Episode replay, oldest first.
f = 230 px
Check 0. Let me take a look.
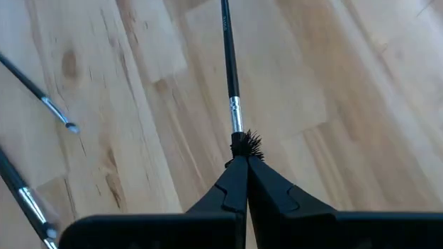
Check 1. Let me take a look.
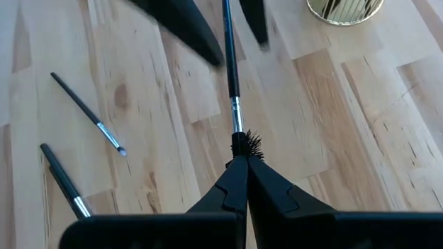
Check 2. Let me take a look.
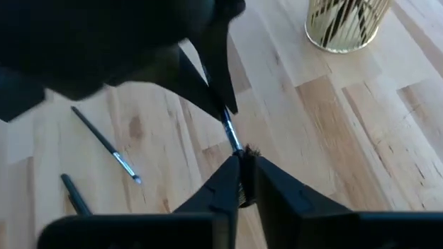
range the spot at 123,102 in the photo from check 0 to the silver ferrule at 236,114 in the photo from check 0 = 12.5 cm
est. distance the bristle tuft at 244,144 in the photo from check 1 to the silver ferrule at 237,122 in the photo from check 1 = 1.5 cm
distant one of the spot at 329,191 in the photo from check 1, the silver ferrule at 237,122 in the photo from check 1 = The spot at 329,191 in the photo from check 1
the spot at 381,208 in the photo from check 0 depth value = 14.6 cm
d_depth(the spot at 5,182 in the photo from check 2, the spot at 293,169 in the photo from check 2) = 8.5 cm
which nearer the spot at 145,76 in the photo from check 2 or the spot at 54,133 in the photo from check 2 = The spot at 145,76 in the photo from check 2
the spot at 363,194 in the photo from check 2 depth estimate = 21.1 cm
